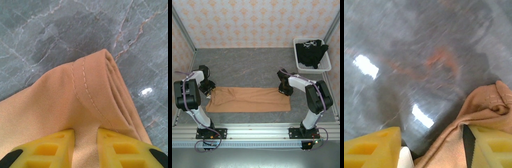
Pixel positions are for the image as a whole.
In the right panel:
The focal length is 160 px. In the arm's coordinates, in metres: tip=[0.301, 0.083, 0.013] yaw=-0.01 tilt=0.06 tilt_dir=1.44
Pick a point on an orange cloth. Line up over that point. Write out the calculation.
Orange cloth: at (488, 108)
Where the gripper would land: (431, 125)
Error right in the picture ≈ 0.030 m
Error up in the picture ≈ 0.018 m
Picture right, in the arm's axes = (cos(yaw), sin(yaw)) = (cos(-0.01), sin(-0.01)) = (1.000, -0.010)
Picture up, in the arm's axes = (-sin(yaw), cos(yaw)) = (0.010, 1.000)
Move = error right × picture right + error up × picture up = 0.030 × (1.000, -0.010) + 0.018 × (0.010, 1.000) = (0.030, 0.018) m
Target = tip + move = (0.301, 0.083) + (0.030, 0.018) = (0.331, 0.101) m
Distance to move = √(0.030² + 0.018²) = 0.035 m
Already lined up (within 0.02 m)? 0.035 ≥ 0.02, so no
